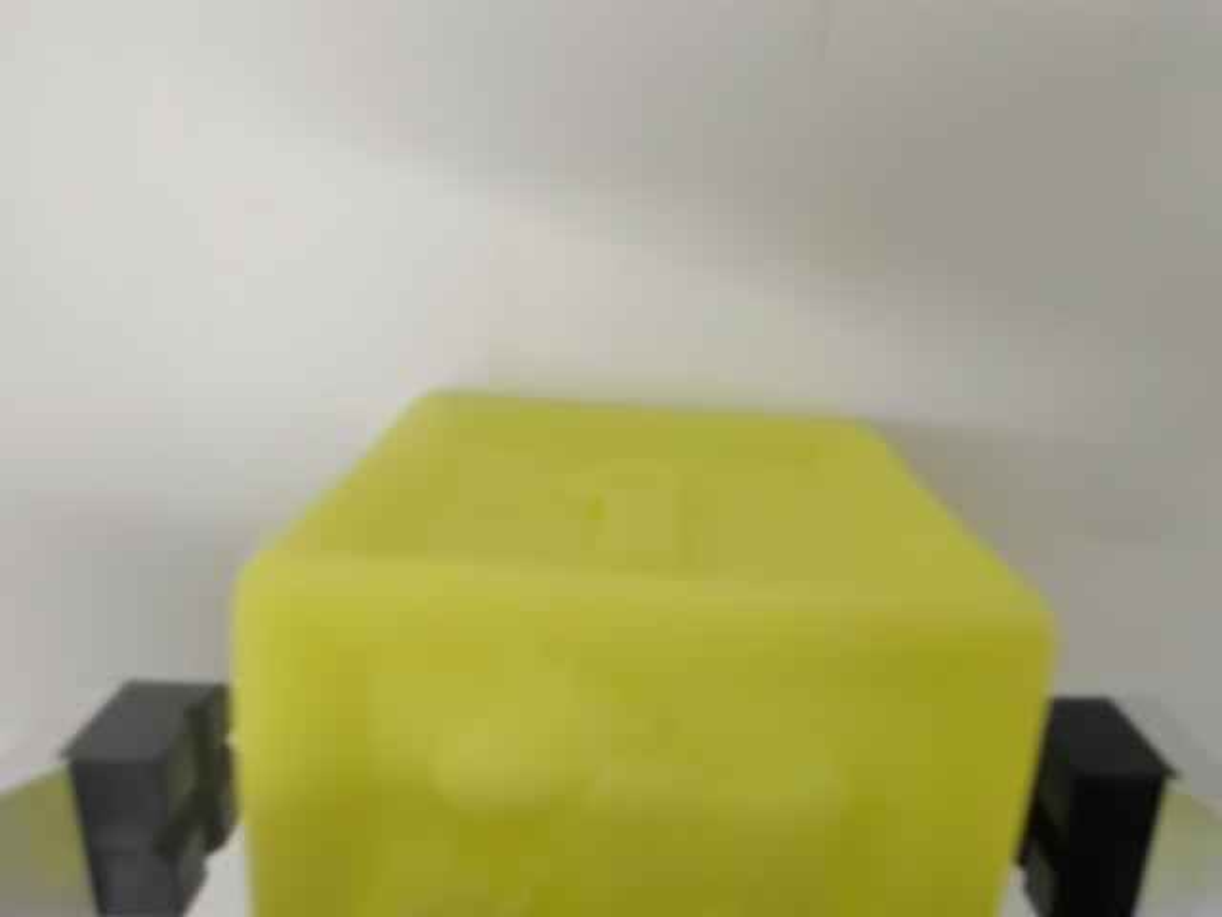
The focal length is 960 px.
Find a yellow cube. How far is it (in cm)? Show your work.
Position in the image: (583, 660)
Edge pixels: (237, 655), (1049, 655)
Span in the image = 1049 - 237 = 812 px
Actual span: about 5.7 cm
Distance = focal length * actual span / span in the image = 960 * 5.7 / 812 = 6.7 cm
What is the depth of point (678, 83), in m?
0.104
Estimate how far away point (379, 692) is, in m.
0.069
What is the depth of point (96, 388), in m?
0.114
